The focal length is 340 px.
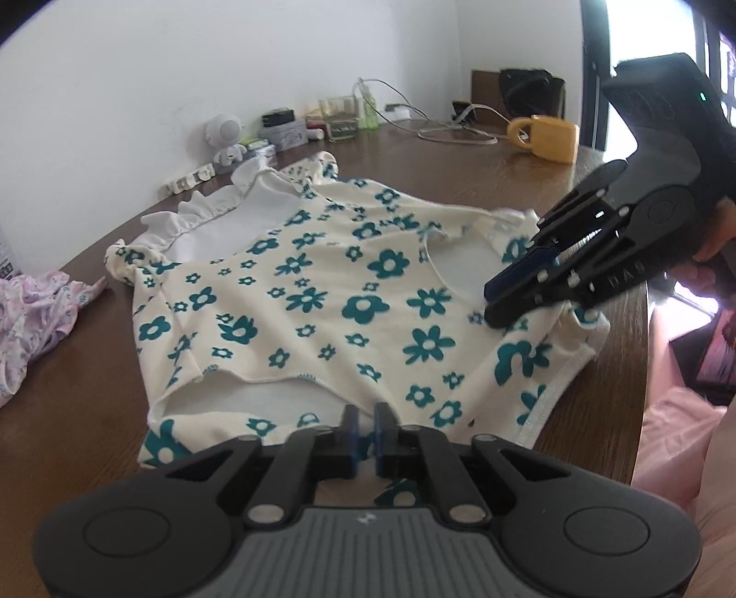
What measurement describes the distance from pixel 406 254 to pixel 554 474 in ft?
0.736

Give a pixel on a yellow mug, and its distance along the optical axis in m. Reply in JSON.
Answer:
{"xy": [550, 138], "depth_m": 0.495}

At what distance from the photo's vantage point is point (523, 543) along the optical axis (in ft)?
0.157

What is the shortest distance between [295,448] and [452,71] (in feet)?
5.562

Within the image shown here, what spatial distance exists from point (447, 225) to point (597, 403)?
0.671 feet

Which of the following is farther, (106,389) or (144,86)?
(144,86)

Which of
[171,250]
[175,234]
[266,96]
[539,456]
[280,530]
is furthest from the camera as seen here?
[266,96]

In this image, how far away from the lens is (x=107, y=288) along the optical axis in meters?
0.331

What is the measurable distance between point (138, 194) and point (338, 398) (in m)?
0.661

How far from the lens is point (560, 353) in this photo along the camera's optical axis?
0.180 metres

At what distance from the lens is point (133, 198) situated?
21.18 inches

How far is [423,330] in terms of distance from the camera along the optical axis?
217 mm

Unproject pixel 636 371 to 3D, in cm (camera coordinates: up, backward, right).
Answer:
(-2.6, -17.3, 17.8)

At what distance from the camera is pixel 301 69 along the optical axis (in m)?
0.699

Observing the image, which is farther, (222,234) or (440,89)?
(440,89)

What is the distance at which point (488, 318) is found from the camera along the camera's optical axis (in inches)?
8.08

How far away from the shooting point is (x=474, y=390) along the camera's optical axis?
164 millimetres

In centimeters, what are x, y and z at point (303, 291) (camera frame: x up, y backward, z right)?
(3.2, -26.2, -5.0)
